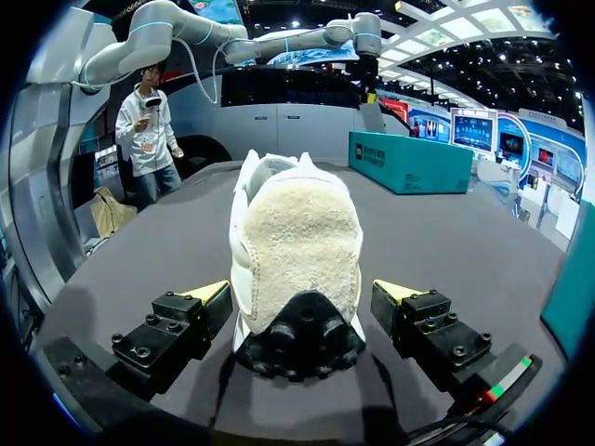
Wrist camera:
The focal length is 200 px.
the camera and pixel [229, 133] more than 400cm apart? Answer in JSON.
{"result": false}

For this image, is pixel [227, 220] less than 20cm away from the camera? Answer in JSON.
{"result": false}

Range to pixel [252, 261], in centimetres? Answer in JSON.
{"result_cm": 6.9}

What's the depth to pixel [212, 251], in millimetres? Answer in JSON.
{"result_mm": 233}

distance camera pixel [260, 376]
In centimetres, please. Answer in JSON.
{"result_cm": 9.5}

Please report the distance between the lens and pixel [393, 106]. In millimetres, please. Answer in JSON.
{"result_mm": 4381}

